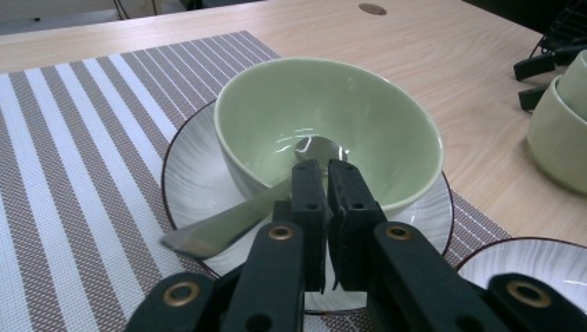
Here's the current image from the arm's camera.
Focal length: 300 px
By my estimate, the green bowl @ (x=332, y=118) is 21.6cm from the camera.
The distance from the camera to the spot at pixel (x=507, y=141) is 29.8cm.
A string stretched from the spot at pixel (x=399, y=43) to the green bowl @ (x=332, y=118) would measure 27.5cm.
